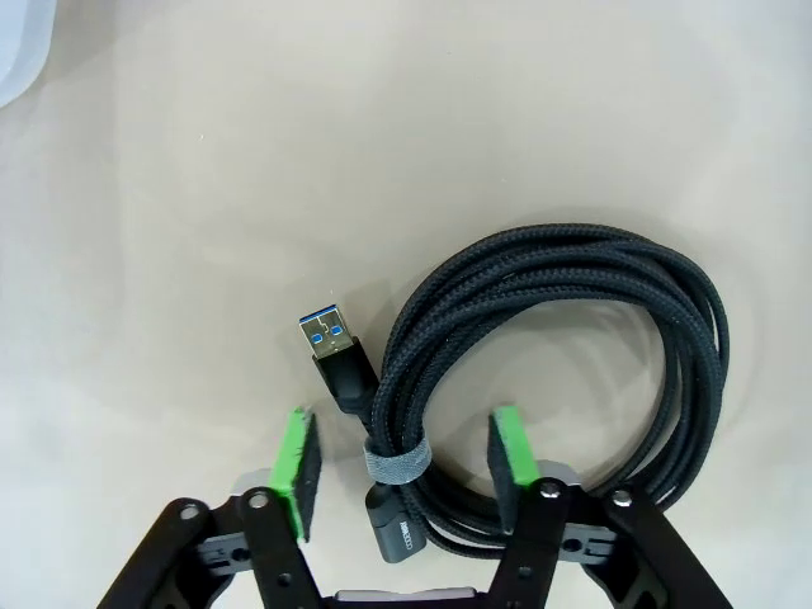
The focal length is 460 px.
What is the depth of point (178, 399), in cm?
15.0
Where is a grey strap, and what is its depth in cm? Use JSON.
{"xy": [404, 468], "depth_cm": 13.6}
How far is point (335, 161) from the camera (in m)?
0.127
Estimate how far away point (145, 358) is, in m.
0.145
